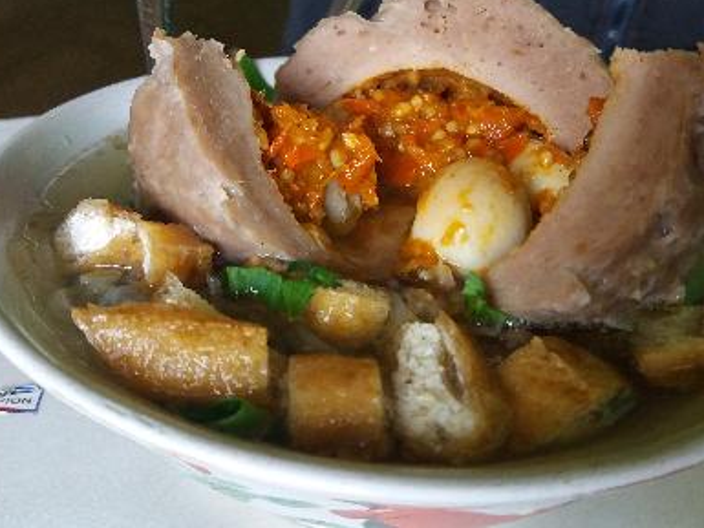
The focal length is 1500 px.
Between the fried tofu cube @ [180, 351] and the spot at pixel [405, 41], the one lying at greater depth is the spot at pixel [405, 41].
The green onion @ [231, 417] is at a depth of 31.7 cm.
The white egg piece @ [472, 214] appears at a camera distance of 35.5 cm.
The distance from the camera to the spot at pixel [419, 143] is 38.2 cm.
